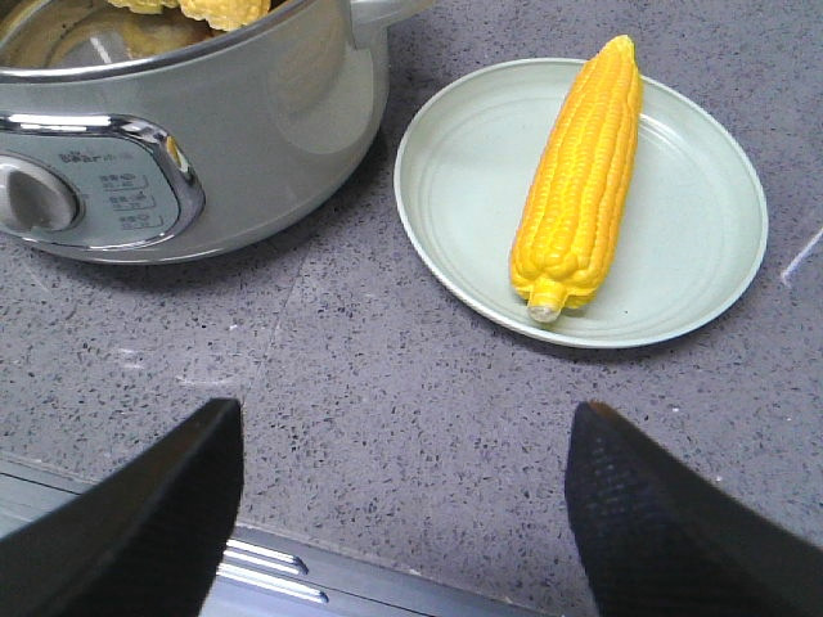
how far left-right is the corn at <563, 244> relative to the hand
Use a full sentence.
The lateral offset of the corn at <563, 244> from the gripper fingertips is 2.8 in right.
